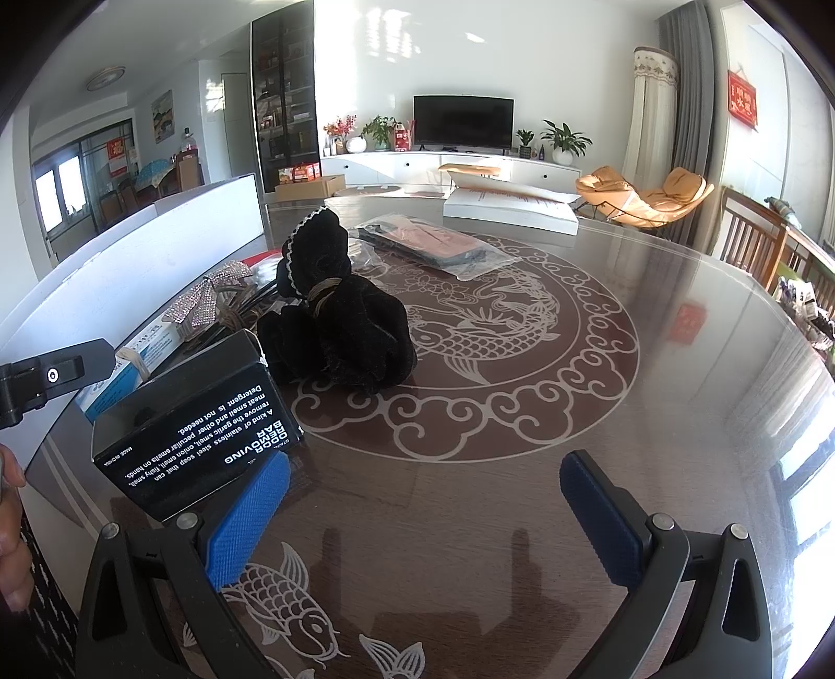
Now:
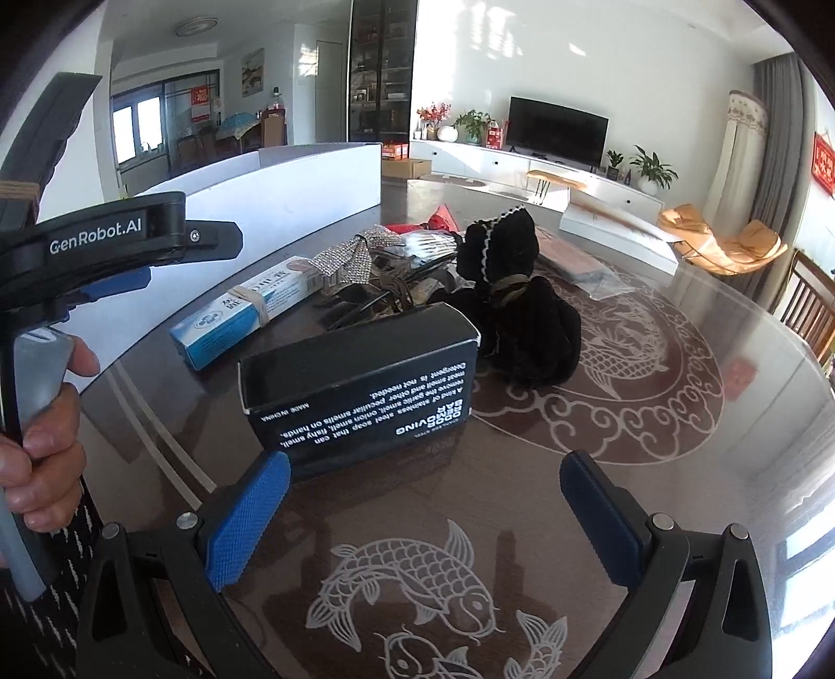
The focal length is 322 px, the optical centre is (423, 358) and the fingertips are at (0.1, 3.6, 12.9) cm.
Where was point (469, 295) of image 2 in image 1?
[295, 312]
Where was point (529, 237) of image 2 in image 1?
[327, 239]
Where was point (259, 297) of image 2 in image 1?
[135, 355]
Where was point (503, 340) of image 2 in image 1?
[326, 350]
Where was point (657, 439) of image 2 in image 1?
[540, 420]
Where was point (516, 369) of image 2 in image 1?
[335, 379]
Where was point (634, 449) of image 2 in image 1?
[506, 439]
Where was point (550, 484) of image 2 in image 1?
[391, 496]
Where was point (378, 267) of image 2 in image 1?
[225, 303]
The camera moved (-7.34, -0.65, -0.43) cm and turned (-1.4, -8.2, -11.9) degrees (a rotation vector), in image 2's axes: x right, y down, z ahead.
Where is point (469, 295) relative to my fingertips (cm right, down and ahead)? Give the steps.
In image 1: (295, 312)
Lens distortion: small
Without the rotation = (295, 312) rotated by (1.4, 8.2, 11.9) degrees = (357, 286)
Disparity in x = 357 − 469 = -112 px
Pixels from centre = 357 − 423 = -66 px
Depth = (focal length × move right − pixels from centre × move ahead) / disparity = (322 × (-7.34) − (-66) × (-0.43)) / (-112) = (-2363.48 − 28.38) / (-112) = -2391.86 / (-112) = 21.4 cm
Right of the camera ≈ 3.2 cm
Down from the camera ≈ -4.2 cm
Offset = (right, down, depth) − fingertips = (3.2, -4.2, 21.4) − (0.1, 3.6, 12.9) = (3.1, -7.8, 8.5) cm
Between the fingers? no
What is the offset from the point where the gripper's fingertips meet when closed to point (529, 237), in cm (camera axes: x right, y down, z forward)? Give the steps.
In image 1: (327, 239)
Lens distortion: too large to triangulate
Estimated depth ≈ 17.0 cm
Right of the camera ≈ 6.2 cm
Down from the camera ≈ -7.0 cm
Offset = (right, down, depth) − fingertips = (6.2, -7.0, 17.0) − (0.1, 3.6, 12.9) = (6.1, -10.6, 4.1) cm
Between the fingers? no
